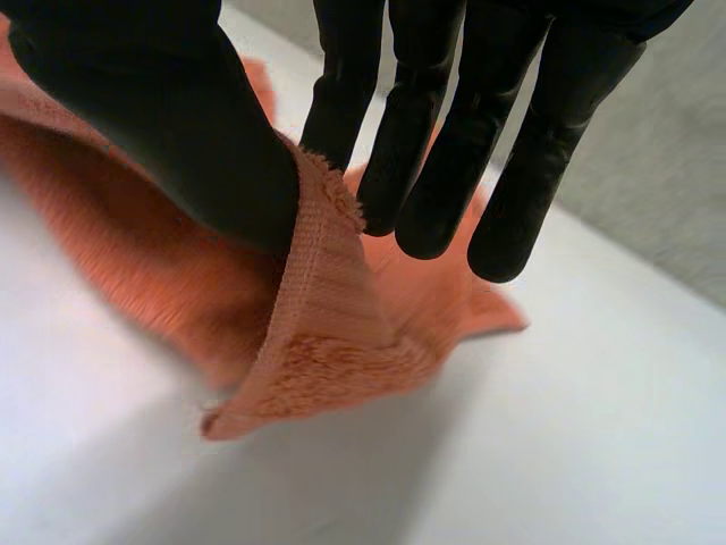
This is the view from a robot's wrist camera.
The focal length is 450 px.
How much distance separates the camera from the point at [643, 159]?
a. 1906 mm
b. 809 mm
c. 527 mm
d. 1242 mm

c. 527 mm

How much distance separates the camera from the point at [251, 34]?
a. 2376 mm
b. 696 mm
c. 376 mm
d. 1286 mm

b. 696 mm

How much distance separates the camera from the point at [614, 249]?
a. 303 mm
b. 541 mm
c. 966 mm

b. 541 mm

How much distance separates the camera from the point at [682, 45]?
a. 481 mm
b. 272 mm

a. 481 mm

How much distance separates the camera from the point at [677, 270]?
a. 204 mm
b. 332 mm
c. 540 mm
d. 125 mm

c. 540 mm

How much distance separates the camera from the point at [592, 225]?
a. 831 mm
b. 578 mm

b. 578 mm

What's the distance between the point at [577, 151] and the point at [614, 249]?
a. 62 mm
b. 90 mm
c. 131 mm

c. 131 mm

